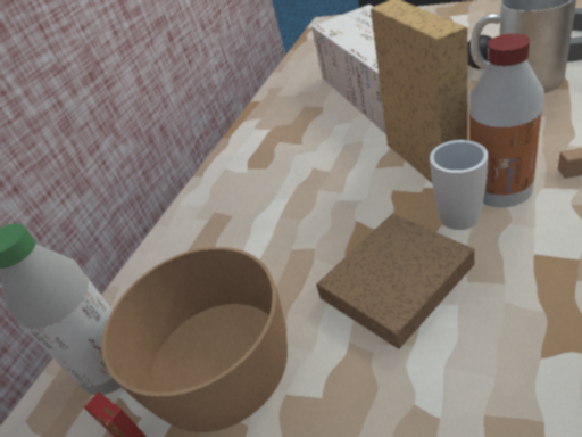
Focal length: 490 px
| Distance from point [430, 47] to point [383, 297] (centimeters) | 20.7 cm |
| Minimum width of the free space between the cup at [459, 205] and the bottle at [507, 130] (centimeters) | 0.4 cm |
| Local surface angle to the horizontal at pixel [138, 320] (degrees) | 85° |
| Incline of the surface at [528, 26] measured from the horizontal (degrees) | 89° |
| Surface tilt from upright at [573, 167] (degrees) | 0° |
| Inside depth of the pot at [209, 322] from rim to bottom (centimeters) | 6.4 cm |
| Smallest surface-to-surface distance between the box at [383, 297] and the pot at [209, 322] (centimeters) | 3.7 cm |
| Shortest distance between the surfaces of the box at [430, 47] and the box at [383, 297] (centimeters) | 6.6 cm |
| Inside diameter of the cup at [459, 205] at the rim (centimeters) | 4.1 cm |
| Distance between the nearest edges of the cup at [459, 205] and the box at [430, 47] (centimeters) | 1.5 cm |
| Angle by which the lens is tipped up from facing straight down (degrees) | 50° |
